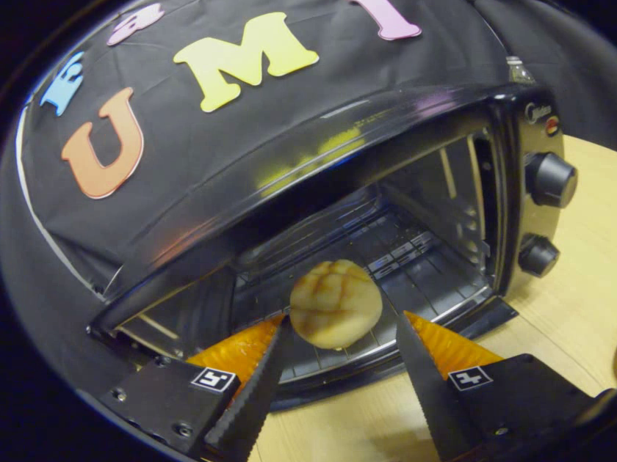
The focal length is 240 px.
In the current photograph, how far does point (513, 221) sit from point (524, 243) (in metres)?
0.037

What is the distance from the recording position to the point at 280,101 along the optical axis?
51.0 centimetres

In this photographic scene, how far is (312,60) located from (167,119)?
42.0cm

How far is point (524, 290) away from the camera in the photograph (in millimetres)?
148

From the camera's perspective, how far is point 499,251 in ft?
0.392

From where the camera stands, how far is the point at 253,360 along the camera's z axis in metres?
0.095

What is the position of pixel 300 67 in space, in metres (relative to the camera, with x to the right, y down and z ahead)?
(-0.043, -0.484, 0.474)

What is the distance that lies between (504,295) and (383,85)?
0.631 m

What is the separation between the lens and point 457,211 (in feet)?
0.497

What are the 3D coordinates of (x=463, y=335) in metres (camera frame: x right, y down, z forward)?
(0.127, 0.103, 0.147)

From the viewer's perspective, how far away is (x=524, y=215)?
94 mm

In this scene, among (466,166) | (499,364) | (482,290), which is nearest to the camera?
(499,364)

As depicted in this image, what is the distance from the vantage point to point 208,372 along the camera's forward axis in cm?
7.3

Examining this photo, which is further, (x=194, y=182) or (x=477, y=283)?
(x=194, y=182)

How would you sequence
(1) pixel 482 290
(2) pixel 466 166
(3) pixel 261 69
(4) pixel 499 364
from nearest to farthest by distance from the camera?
(4) pixel 499 364
(2) pixel 466 166
(1) pixel 482 290
(3) pixel 261 69

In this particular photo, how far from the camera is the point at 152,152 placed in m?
0.475

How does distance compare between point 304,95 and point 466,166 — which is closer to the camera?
point 466,166

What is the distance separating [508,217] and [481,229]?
3.1cm

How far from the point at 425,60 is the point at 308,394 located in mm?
884

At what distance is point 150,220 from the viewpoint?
0.509 meters

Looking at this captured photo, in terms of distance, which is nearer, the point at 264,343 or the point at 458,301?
the point at 264,343

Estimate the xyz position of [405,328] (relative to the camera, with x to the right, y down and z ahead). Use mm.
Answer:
(54, 65, 117)

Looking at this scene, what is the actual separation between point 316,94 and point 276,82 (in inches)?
4.54
